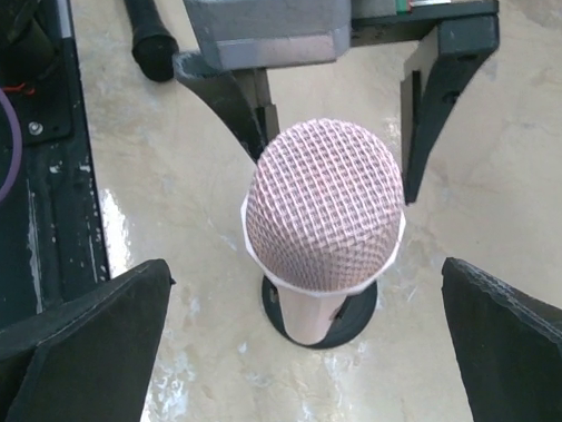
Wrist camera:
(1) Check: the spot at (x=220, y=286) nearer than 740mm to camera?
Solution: Yes.
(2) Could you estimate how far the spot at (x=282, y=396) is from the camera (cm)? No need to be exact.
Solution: Approx. 44cm.
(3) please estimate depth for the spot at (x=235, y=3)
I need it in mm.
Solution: Approx. 127mm.
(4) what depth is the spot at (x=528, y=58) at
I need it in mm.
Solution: Approx. 552mm.
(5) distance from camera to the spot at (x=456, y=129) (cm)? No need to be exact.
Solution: Approx. 52cm.
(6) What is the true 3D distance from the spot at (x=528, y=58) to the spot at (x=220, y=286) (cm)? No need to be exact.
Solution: Approx. 44cm.
